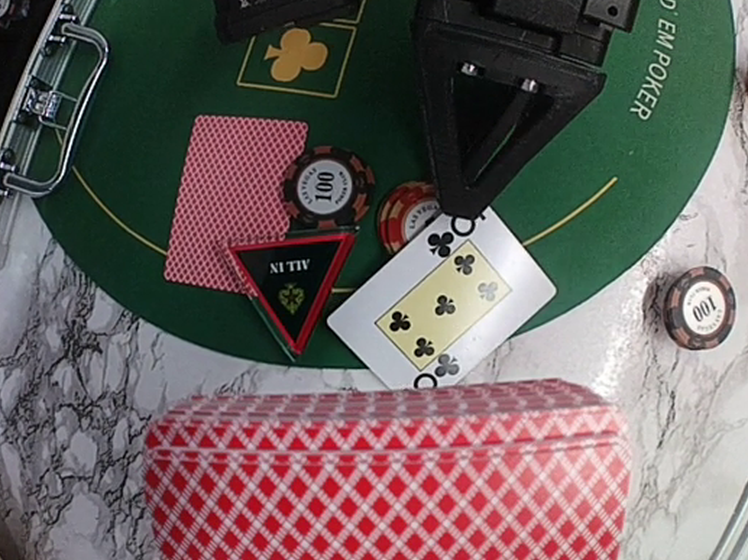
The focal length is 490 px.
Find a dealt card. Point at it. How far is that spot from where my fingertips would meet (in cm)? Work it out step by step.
Where the fingertips would meet: at (391, 542), depth: about 9.3 cm
Dealt card: at (459, 290), depth: about 21.6 cm
Ahead = object depth - fingertip depth = 21.6 - 9.3 = 12.3 cm
Right of the fingertips: about 3.1 cm
Down from the fingertips: about -5.3 cm
Total distance = sqrt(ahead^2 + right^2 + down^2) = sqrt(12.3^2 + 3.1^2 + (-5.3)^2) = 13.7 cm
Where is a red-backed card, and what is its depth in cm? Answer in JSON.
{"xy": [238, 159], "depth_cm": 23.2}
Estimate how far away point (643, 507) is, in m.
0.216
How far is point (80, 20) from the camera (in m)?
0.235
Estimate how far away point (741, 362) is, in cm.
21.4
